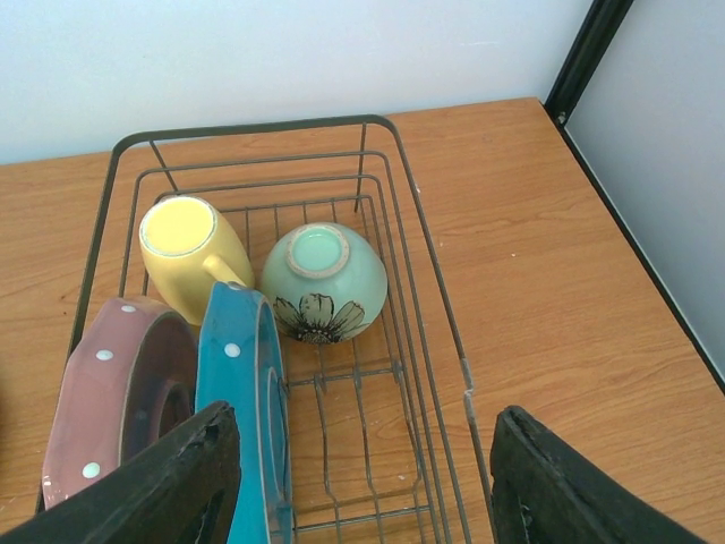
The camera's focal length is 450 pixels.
Q: Which horizontal direction, as seen in the wrist camera image, should the small mint-green bowl at (323, 283) be moved so it's aligned with the gripper?
A: Right
Q: Select the object farther from the gripper's fingertips: the pink dotted plate at (129, 379) or the dish rack at (376, 476).
A: The dish rack
Q: Imagine someone sliding the dish rack at (376, 476) over to the yellow mug at (193, 249). Right or left, in the image?
A: Left
